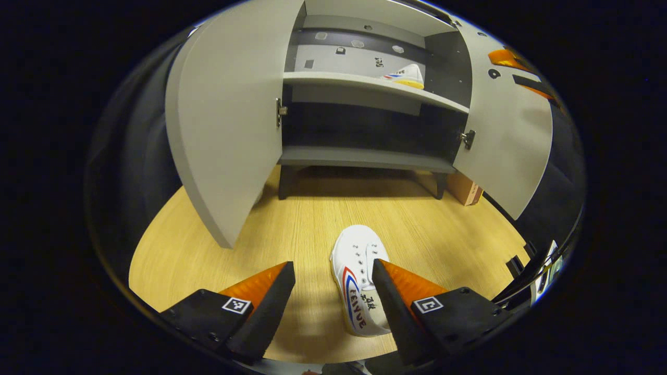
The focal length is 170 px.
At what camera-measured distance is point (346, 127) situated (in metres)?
0.526

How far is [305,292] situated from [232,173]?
22.0cm

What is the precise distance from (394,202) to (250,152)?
37.7 centimetres

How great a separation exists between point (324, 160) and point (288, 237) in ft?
0.620

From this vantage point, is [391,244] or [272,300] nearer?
[272,300]

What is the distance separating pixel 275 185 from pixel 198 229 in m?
0.257

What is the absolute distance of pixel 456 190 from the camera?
1.509ft

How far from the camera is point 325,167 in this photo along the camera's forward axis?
0.567m

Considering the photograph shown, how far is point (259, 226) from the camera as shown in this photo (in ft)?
1.059

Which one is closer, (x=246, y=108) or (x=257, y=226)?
(x=246, y=108)

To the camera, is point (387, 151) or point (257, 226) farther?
point (387, 151)

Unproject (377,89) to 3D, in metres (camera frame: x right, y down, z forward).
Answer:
(0.099, -0.255, 0.297)

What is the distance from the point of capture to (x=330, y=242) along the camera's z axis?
0.307 meters

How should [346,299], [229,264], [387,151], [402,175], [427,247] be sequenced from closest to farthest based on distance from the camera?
[346,299]
[229,264]
[427,247]
[387,151]
[402,175]

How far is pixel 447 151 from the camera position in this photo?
0.404m

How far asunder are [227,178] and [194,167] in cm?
4.9

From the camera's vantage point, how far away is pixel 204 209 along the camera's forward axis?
0.100m

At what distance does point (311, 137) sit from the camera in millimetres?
450

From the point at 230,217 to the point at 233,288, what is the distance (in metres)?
0.079

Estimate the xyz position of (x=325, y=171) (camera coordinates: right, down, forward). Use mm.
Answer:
(-23, -73, 548)

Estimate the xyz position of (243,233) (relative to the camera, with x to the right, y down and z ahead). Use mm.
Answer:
(-186, 102, 300)

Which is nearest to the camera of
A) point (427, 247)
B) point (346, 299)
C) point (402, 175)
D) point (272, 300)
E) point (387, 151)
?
point (272, 300)

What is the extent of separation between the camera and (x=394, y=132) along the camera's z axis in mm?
551
